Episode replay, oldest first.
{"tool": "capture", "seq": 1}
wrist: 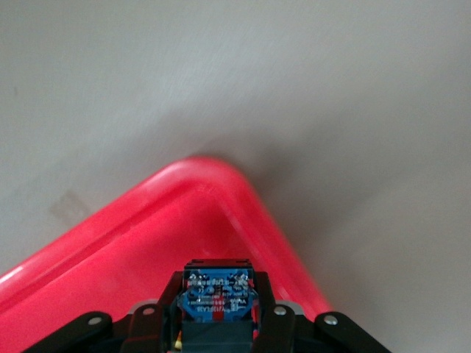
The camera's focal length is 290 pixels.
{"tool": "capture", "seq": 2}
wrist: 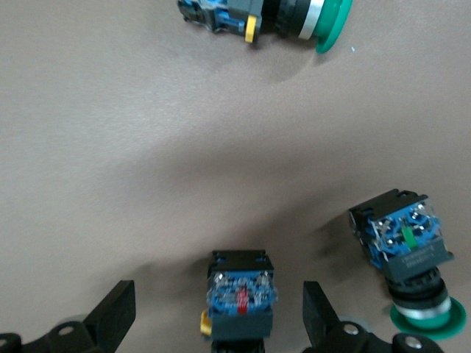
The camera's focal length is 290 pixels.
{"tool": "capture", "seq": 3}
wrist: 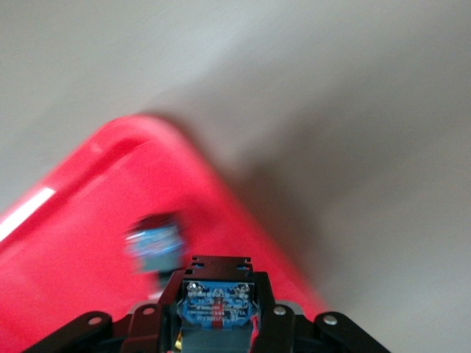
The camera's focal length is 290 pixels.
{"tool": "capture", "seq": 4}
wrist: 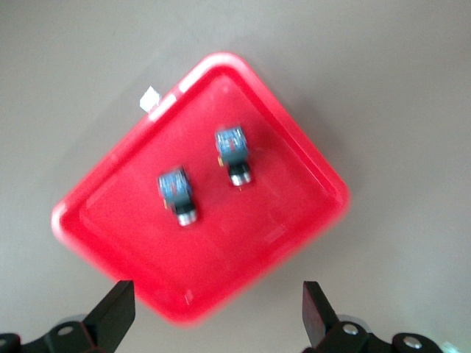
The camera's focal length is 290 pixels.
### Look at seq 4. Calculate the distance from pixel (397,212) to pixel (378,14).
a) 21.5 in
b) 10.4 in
b

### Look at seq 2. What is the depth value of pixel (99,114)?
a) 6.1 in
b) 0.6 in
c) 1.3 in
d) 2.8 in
a

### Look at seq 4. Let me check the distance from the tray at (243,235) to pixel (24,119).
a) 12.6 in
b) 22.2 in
a

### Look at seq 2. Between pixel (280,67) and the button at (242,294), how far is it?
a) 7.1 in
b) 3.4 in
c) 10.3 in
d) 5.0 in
d

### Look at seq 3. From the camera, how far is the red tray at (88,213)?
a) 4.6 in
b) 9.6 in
b

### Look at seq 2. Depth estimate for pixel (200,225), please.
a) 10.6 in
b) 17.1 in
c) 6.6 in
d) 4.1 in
c

